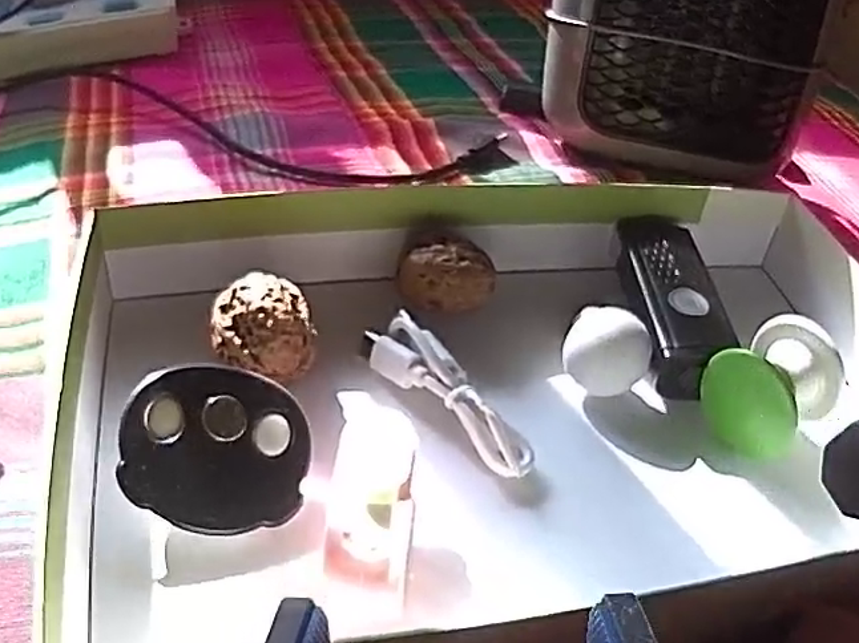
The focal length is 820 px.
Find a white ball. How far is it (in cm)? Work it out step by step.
Pixel: (607, 346)
Opposite edges: (561, 352), (652, 352)
Span in the image = 652 - 561 = 91 px
Actual span ≈ 2.6 cm
Depth = focal length × actual span / span in the image = 820 × 2.6 / 91 = 23.4 cm
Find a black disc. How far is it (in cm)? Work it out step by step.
Pixel: (214, 447)
Opposite edges: (119, 450), (310, 450)
Span in the image = 310 - 119 = 191 px
Actual span ≈ 4.5 cm
Depth = focal length × actual span / span in the image = 820 × 4.5 / 191 = 19.3 cm
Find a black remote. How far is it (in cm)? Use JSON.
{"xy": [661, 291], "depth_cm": 24.1}
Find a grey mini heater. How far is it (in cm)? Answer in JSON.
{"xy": [689, 17], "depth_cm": 28.6}
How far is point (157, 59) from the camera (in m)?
0.377
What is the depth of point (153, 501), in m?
0.177
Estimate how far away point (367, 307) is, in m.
0.251
